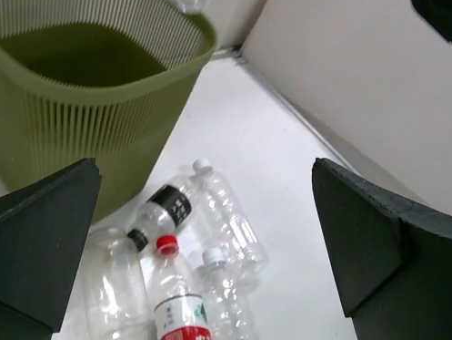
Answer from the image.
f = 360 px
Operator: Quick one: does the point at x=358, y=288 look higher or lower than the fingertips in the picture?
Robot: lower
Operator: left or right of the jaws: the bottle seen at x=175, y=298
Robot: left
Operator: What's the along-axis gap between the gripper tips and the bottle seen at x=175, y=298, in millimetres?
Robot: about 31 millimetres
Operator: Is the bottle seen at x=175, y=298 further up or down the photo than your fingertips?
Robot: down
